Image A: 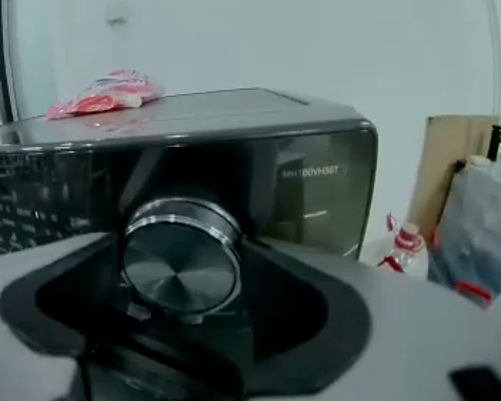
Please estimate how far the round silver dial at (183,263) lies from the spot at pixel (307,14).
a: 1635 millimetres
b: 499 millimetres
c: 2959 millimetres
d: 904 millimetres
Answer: d
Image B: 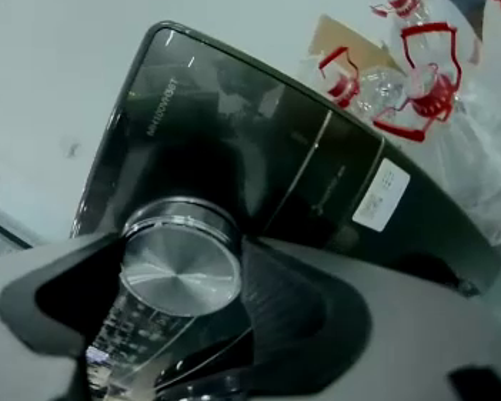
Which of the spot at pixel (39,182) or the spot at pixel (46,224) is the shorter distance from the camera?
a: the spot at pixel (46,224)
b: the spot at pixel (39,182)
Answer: b
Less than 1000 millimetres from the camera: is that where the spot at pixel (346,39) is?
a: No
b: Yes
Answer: b
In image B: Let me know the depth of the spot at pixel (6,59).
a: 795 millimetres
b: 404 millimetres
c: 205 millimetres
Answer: b
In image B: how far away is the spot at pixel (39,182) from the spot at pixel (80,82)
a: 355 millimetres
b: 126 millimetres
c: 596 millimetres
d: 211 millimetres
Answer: c
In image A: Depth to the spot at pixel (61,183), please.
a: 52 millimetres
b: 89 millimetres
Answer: b
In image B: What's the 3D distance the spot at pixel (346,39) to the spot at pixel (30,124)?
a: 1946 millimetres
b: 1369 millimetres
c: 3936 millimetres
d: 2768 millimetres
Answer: b
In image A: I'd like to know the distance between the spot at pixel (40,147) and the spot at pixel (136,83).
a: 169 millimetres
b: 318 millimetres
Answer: b
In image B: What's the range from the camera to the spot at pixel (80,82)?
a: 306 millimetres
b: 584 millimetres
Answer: b
